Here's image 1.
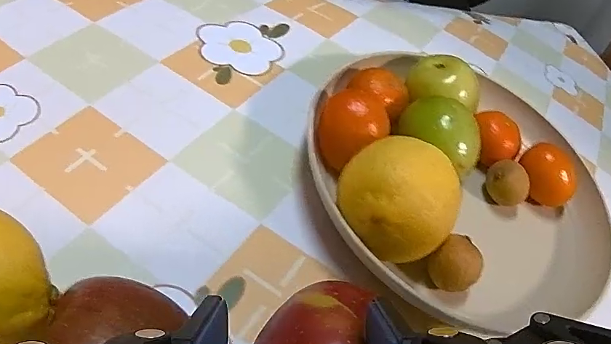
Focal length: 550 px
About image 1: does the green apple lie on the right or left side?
right
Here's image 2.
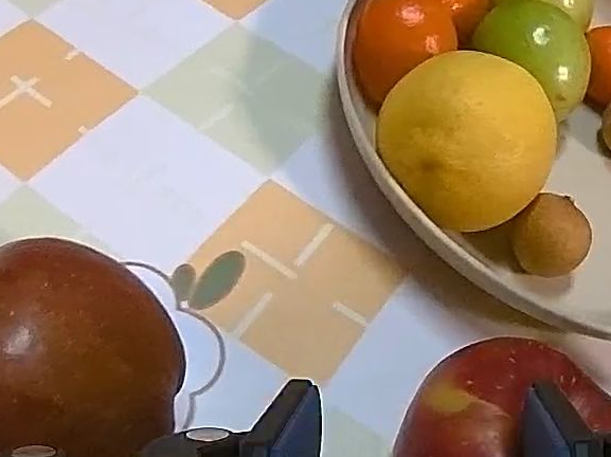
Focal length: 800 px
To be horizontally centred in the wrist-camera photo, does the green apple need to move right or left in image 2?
left
